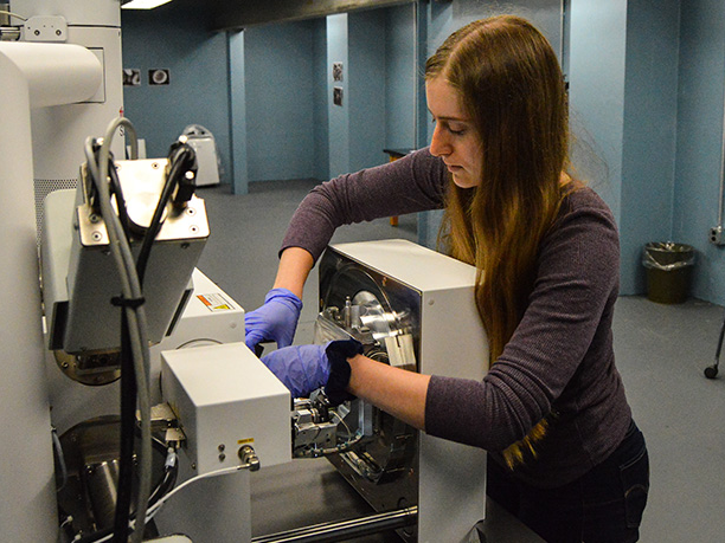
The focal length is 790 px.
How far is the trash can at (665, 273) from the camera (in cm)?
430.1
